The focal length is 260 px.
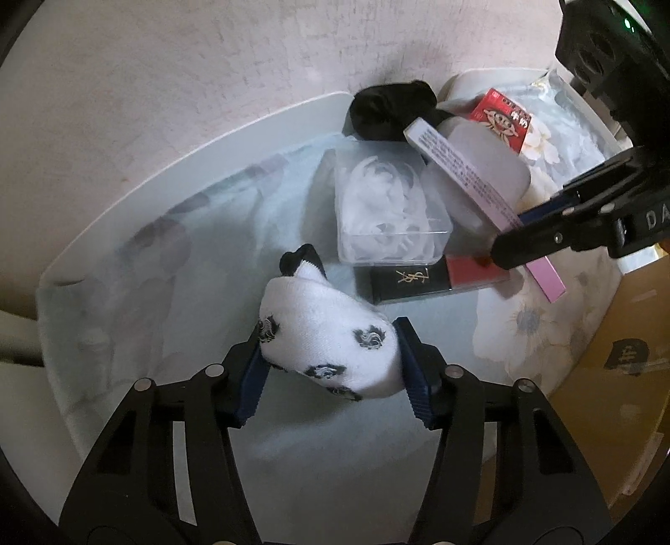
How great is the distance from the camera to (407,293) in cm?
13.5

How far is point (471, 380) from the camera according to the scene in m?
0.068

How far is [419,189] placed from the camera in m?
0.137

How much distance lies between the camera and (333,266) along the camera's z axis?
5.97 inches

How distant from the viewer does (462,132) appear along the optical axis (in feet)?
0.399

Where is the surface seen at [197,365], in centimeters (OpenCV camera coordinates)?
(-7.9, 5.5, 13.0)

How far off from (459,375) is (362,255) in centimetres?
7.9

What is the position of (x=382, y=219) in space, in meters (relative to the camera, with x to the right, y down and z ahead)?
(0.026, -0.028, 0.128)

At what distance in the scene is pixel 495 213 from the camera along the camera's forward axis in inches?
4.59

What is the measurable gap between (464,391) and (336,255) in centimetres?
10.7

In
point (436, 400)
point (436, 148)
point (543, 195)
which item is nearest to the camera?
point (436, 400)

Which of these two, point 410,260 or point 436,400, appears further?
point 410,260

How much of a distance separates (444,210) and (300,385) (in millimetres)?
124

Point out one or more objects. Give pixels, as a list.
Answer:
- rolled white sock [327,336]
- brown cardboard box [620,348]
- clear plastic box [385,206]
- white tray [210,147]

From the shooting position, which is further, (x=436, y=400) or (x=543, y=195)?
(x=543, y=195)

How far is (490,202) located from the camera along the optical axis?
0.116 metres

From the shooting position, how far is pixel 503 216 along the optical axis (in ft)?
0.379

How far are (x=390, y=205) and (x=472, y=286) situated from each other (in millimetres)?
70
